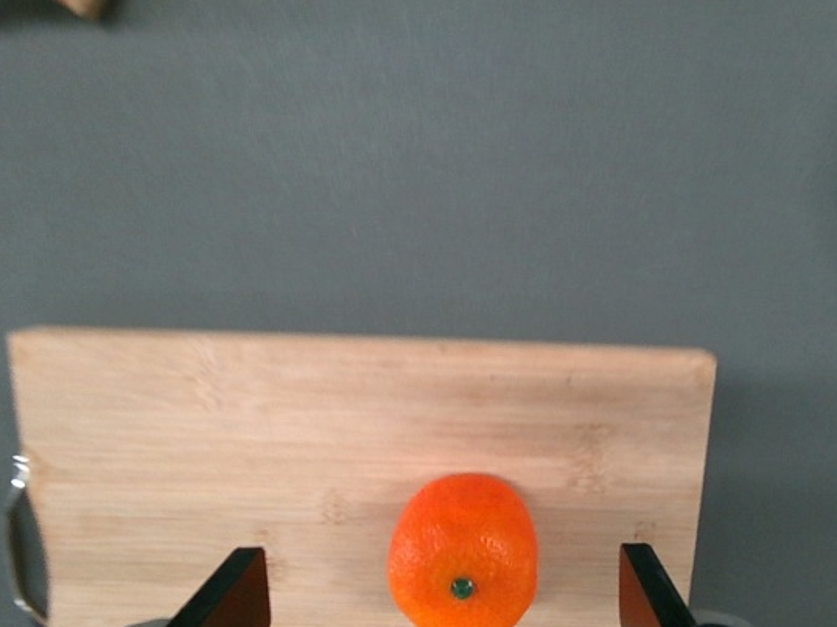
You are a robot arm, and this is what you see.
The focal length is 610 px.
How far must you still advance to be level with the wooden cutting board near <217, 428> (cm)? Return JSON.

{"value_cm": 12.5}

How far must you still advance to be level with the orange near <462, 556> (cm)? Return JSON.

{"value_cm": 8.1}

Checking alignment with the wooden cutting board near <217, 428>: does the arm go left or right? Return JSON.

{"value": "left"}

